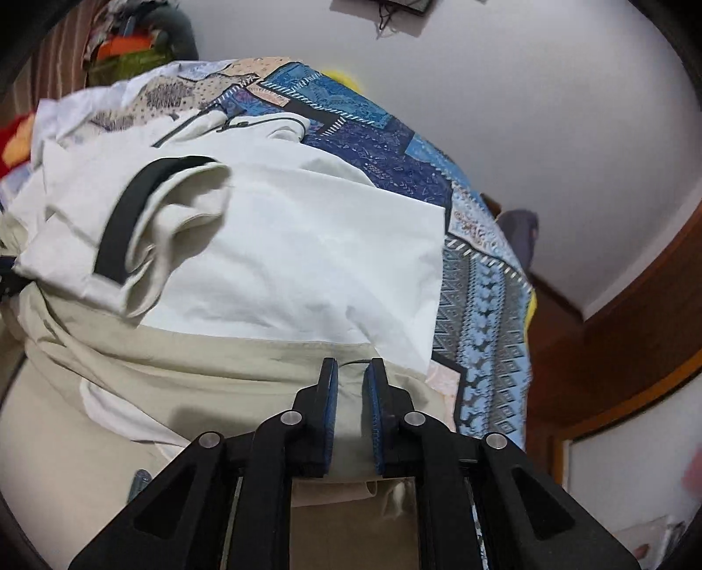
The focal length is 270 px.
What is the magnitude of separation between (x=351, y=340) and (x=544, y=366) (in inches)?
56.17

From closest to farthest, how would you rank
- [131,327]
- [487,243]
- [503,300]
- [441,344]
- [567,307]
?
[131,327] < [441,344] < [503,300] < [487,243] < [567,307]

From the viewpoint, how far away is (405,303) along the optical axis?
0.526 ft

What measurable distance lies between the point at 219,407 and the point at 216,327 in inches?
1.60

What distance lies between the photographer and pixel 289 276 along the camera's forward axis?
0.445 ft

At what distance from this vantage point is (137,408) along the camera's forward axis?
9.0 centimetres

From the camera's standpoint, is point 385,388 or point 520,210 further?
point 520,210

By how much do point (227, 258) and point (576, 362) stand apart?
1880 millimetres

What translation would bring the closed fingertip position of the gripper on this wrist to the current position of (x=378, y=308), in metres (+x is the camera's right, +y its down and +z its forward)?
(0.012, -0.029, 0.018)

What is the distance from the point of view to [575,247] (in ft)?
3.884

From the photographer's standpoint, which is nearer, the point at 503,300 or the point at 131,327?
the point at 131,327

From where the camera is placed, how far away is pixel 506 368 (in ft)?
0.659

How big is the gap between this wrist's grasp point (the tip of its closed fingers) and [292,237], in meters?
0.081

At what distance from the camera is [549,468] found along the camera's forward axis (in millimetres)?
726

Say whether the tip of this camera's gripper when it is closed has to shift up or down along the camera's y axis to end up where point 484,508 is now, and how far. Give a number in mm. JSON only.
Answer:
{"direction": "down", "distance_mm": 19}

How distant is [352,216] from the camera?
0.579 feet

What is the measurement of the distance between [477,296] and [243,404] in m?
0.210

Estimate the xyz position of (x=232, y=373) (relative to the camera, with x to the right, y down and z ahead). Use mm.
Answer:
(-56, 36, 112)

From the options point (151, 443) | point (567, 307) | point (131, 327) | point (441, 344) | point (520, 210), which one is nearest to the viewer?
point (151, 443)

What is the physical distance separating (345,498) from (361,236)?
152mm

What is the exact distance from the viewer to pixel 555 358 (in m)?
1.174

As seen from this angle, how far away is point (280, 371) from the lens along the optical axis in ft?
0.383

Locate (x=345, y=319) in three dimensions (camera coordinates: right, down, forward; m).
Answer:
(-0.004, 0.012, 0.136)

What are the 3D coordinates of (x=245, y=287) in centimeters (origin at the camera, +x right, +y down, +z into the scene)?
(-5.5, -0.4, 12.8)

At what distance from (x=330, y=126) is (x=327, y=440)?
1.459ft

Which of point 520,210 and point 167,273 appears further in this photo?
point 520,210

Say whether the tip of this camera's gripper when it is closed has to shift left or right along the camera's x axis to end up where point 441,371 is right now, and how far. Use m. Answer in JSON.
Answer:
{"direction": "right", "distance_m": 0.061}
